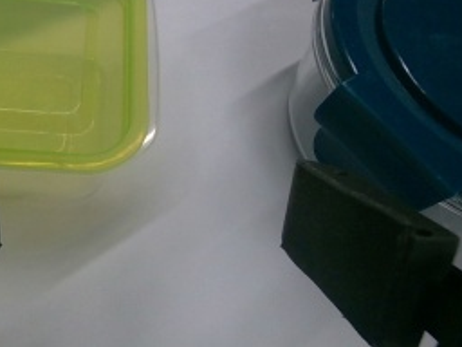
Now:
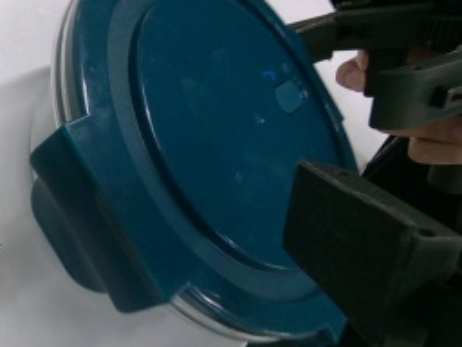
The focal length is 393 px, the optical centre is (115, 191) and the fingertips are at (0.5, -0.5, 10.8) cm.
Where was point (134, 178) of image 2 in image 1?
[403, 110]
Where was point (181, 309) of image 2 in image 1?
out of view
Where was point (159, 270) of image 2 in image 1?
[442, 171]
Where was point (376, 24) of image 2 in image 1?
out of view
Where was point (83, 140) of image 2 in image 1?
[358, 90]
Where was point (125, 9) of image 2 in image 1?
out of view
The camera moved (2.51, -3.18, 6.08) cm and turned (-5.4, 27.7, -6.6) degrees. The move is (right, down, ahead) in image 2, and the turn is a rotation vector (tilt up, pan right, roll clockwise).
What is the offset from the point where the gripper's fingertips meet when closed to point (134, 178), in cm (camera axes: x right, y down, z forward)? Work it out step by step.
In image 1: (403, 110)
Lens distortion: small
Corrected for the turn = (403, 110) rotated by (5.4, -27.7, 6.6) degrees = (184, 108)
Disparity in y = 108 − 178 = -70 px
Pixels from centre = 108 − 191 = -83 px
Depth = (focal length × move down − pixels from centre × move ahead) / disparity = (393 × (-3.18) − (-83) × 6.08) / (-70) = (-1249.74 − (-504.64)) / (-70) = -745.1 / (-70) = 10.6 cm
Right of the camera = (x − centre x) × depth / focal length = (134 − 115) × 10.6 / 393 = 0.5 cm
Down from the camera = (y − centre y) × depth / focal length = (178 − 191) × 10.6 / 393 = -0.4 cm
Offset = (right, down, depth) − fingertips = (0.5, -0.4, 10.6) − (0.5, -0.5, 10.8) = (0.0, 0.1, -0.2) cm
Would closing now pinch that exact spot? yes
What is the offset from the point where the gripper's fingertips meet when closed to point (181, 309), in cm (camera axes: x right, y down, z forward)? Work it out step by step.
In image 1: out of view, so can't triangulate
Depth by eye ≈ 10.4 cm
Right of the camera = (x − centre x) × depth / focal length = (181 − 115) × 10.4 / 393 = 1.7 cm
Down from the camera = (y − centre y) × depth / focal length = (309 − 191) × 10.4 / 393 = 3.1 cm
Offset = (right, down, depth) − fingertips = (1.7, 3.1, 10.4) − (0.5, -0.5, 10.8) = (1.2, 3.6, -0.4) cm
Would closing now pinch that exact spot? no
